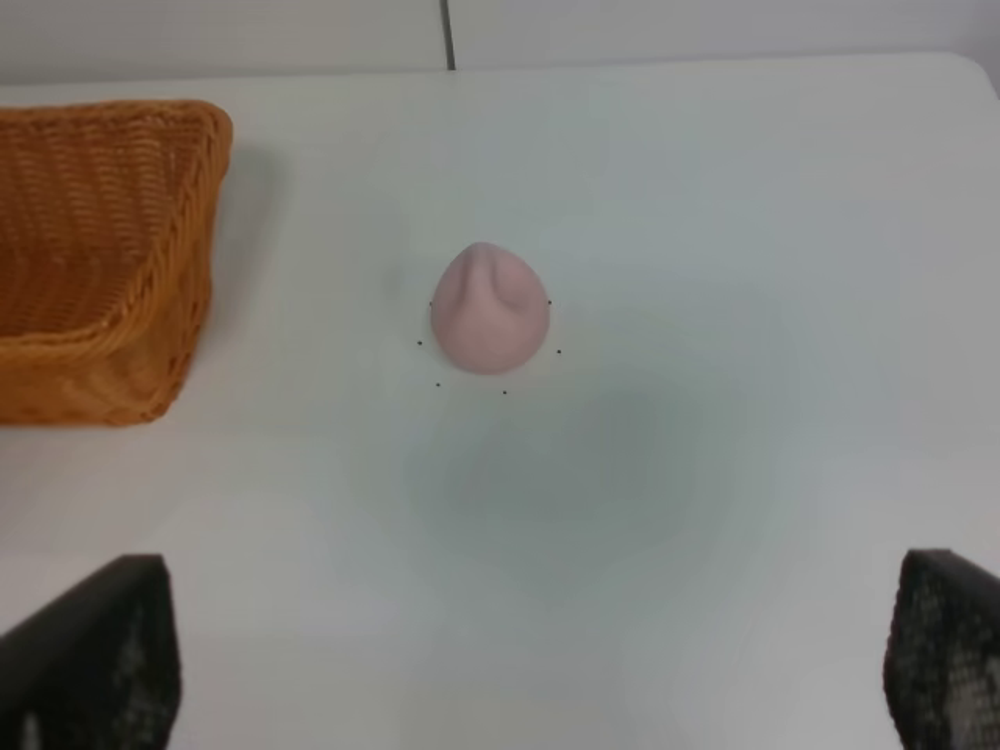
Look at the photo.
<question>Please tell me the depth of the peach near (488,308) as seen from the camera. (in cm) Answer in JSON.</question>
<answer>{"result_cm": 47.6}</answer>
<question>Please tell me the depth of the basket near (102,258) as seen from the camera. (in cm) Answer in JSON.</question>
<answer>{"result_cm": 56.9}</answer>
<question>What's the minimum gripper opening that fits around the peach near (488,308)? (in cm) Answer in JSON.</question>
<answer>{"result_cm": 6.3}</answer>
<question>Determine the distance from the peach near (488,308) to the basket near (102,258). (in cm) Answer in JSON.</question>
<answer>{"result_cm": 25.1}</answer>
